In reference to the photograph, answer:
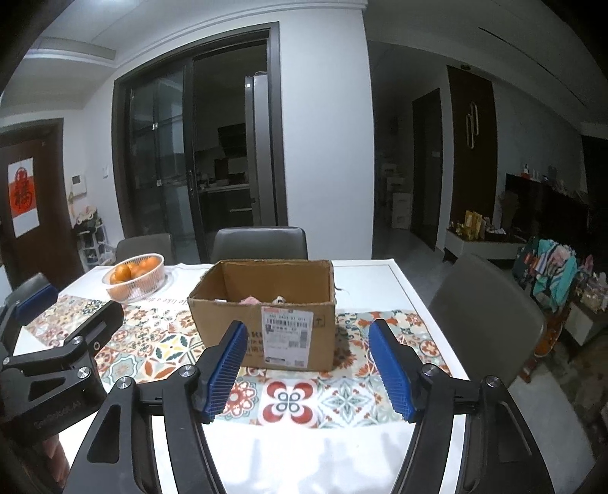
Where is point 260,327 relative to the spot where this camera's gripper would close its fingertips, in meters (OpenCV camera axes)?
(-0.070, 0.060, 0.204)

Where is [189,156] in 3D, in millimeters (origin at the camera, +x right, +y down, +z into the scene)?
(-887, -788, 1471)

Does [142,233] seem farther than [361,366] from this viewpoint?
Yes

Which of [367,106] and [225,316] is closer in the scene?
[225,316]

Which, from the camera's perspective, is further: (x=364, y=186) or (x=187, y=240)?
(x=187, y=240)

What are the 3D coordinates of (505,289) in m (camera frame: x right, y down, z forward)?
(0.402, 0.057, 0.348)

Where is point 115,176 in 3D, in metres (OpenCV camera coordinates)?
(-1.672, -0.743, 1.428)

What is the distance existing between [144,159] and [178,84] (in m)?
0.684

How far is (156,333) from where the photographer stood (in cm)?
45.6

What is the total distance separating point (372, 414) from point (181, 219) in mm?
1916

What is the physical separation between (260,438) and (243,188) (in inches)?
136.00

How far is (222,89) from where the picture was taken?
2721mm

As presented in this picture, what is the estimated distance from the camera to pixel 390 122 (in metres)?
3.194

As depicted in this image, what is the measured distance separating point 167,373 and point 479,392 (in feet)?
1.545

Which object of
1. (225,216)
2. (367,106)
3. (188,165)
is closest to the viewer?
(367,106)

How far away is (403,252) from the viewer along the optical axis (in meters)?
2.669

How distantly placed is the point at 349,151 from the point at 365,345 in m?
1.278

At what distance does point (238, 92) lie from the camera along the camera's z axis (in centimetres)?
281.3

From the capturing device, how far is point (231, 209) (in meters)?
3.454

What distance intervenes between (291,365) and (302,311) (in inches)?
4.81

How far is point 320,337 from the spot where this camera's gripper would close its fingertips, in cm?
21.8

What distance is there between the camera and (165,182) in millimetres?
1580

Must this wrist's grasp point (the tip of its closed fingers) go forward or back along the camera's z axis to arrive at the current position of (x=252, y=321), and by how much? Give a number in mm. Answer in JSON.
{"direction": "forward", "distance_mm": 200}

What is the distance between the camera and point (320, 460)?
0.731 feet

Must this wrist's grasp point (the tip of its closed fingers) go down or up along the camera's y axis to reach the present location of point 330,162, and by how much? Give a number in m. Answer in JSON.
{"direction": "up", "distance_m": 0.669}

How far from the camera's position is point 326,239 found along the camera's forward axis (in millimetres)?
1605

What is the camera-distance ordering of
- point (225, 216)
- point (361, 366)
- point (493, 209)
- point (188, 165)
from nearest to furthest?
point (361, 366)
point (188, 165)
point (493, 209)
point (225, 216)
